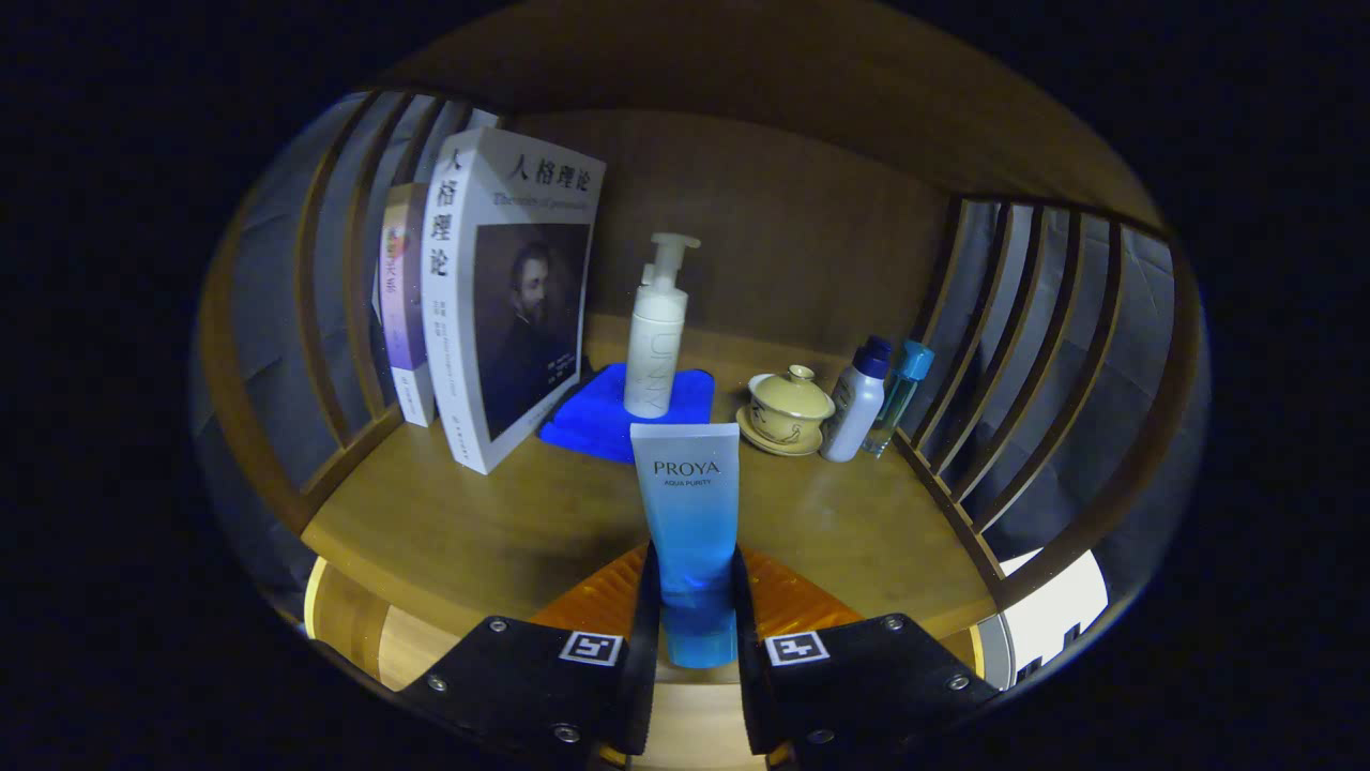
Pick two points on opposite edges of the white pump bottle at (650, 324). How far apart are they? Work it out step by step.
Actual size ≈ 4.1 cm
Opposite edges: (630, 321), (682, 330)
Size in pixels = √((682 − 630)² + (330 − 321)²) = 53 px
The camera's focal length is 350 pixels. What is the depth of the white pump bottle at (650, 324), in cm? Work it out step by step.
Distance from the camera = focal length × actual size ÷ size in pixels = 350 × 4.1 ÷ 53 = 27.1 cm
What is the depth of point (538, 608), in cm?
14.0
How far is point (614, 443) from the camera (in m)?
0.260
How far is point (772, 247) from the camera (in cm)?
32.1
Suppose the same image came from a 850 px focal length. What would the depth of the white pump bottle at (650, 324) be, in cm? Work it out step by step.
Distance from the camera = focal length × actual size ÷ size in pixels = 850 × 4.1 ÷ 53 = 65.8 cm
